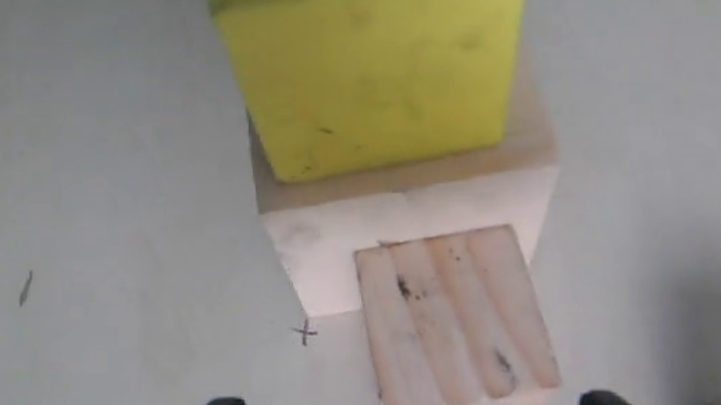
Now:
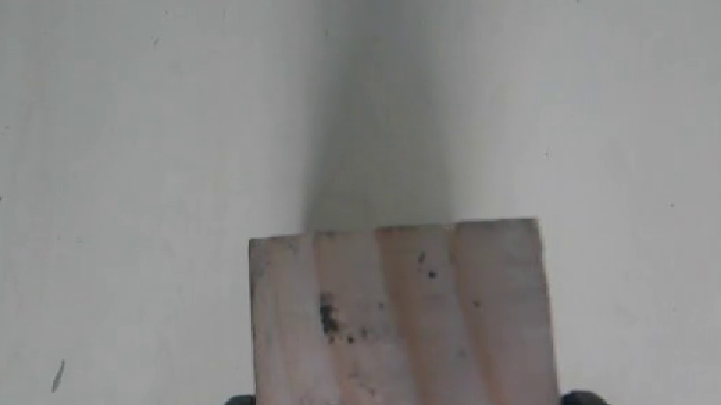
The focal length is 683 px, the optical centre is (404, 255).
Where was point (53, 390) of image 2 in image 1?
[23, 306]
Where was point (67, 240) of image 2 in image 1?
[33, 154]
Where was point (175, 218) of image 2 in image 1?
[148, 112]
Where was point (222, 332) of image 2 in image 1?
[212, 212]
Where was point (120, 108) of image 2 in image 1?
[83, 27]
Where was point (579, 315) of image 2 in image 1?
[633, 119]
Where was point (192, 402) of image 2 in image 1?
[184, 292]
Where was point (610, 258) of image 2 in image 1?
[653, 56]
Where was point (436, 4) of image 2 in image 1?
out of view
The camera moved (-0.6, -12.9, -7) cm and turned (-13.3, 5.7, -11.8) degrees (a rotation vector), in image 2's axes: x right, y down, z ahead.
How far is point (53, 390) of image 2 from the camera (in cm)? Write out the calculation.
Same point in image 1: (23, 306)
Lens distortion: small
Without the rotation = (23, 306) rotated by (13.3, -5.7, 11.8) degrees = (-68, 51)
Parallax in y = 51 - 390 = -339 px
Pixels from centre = 51 - 255 = -204 px
Depth = (focal length · move down - pixels from centre · move ahead) / parallax = (683 · (-12.9) - (-204) · (-7)) / (-339) = (-8810.7 - 1428) / (-339) = -10238.7 / (-339) = 30.2 cm
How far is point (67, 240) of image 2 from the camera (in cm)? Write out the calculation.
Same point in image 1: (33, 154)
Lens distortion: small
Without the rotation = (33, 154) rotated by (13.3, -5.7, 11.8) degrees = (-45, -124)
Parallax in y = -124 - 240 = -364 px
Pixels from centre = -124 - 255 = -379 px
Depth = (focal length · move down - pixels from centre · move ahead) / parallax = (683 · (-12.9) - (-379) · (-7)) / (-364) = (-8810.7 - 2653) / (-364) = -11463.7 / (-364) = 31.5 cm
